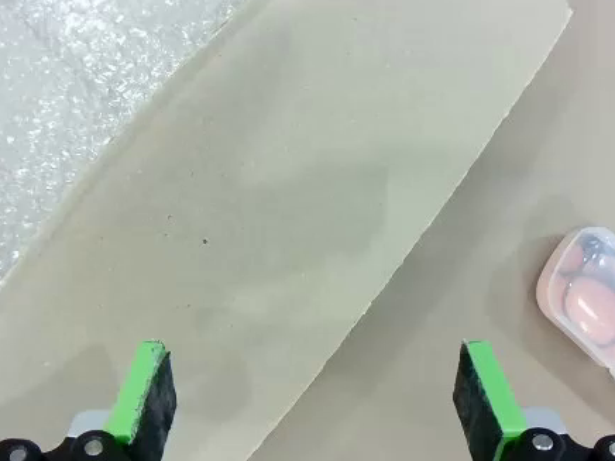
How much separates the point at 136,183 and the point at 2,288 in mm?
53

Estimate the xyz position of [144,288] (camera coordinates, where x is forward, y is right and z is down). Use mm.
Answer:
(159, -53, 19)

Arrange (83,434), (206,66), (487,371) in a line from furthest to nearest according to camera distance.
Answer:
(206,66) > (487,371) > (83,434)

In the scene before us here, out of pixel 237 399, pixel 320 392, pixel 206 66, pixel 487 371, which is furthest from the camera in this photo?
pixel 320 392

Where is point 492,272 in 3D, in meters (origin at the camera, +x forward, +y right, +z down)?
(0.262, 0.100, 0.023)

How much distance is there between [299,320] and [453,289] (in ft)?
0.316

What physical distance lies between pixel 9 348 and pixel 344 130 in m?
0.139

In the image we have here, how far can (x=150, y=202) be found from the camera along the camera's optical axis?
0.151 meters

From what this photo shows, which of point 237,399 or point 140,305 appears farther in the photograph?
point 237,399

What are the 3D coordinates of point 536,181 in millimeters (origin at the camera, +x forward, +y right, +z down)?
(270, 131, -28)

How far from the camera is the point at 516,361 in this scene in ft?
0.855

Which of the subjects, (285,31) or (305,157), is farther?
(305,157)

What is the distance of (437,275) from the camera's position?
0.257 meters

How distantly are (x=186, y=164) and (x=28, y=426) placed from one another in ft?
0.344

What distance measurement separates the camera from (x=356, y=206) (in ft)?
0.661

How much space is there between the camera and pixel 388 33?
18.3cm

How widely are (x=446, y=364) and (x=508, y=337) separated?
0.040 metres

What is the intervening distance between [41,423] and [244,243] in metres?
0.097

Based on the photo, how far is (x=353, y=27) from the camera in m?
0.173

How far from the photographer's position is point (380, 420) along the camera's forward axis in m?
0.247

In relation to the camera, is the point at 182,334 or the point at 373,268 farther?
the point at 373,268

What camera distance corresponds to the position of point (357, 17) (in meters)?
0.172

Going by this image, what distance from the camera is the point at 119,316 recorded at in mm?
157
